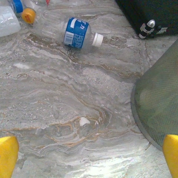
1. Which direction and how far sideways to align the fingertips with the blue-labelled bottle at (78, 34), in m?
0.025 m left
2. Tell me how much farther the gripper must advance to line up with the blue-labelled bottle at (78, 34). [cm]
27.7 cm
